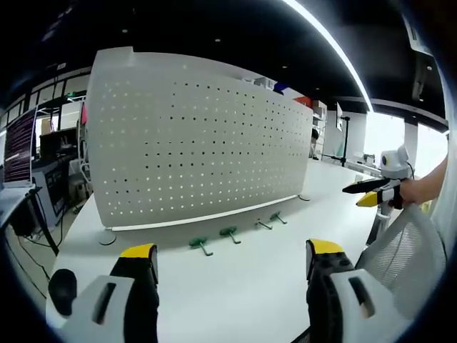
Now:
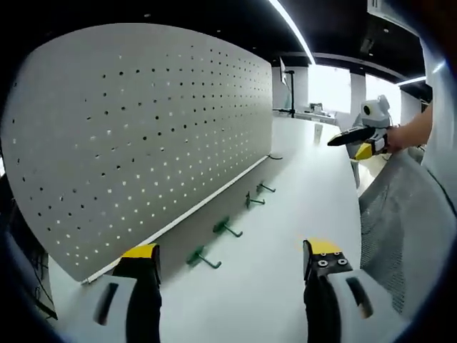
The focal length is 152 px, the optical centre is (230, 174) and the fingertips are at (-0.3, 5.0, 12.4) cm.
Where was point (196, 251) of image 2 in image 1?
[199, 239]
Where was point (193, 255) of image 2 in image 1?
[196, 241]
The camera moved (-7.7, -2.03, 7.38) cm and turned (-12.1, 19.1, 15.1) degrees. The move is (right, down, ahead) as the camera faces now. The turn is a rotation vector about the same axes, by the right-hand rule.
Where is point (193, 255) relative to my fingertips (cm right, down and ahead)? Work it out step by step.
In image 1: (196, 241)
Lens distortion: too large to triangulate
Estimated depth ~ 20.8 cm
Right of the camera ~ -5.7 cm
Down from the camera ~ 12.6 cm
From the fingertips = (right, down, depth) - fingertips = (-5.7, 12.6, 20.8) - (-0.3, 5.0, 12.4) = (-5.4, 7.6, 8.4) cm
Would the fingertips close on that exact spot? no
